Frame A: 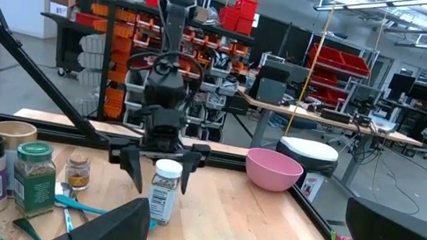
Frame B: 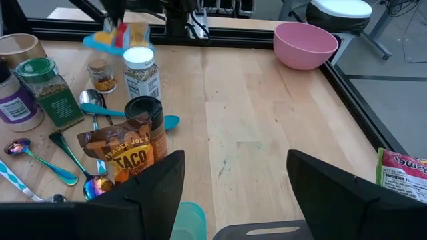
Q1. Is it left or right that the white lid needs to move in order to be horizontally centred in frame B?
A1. right

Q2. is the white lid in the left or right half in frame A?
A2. right

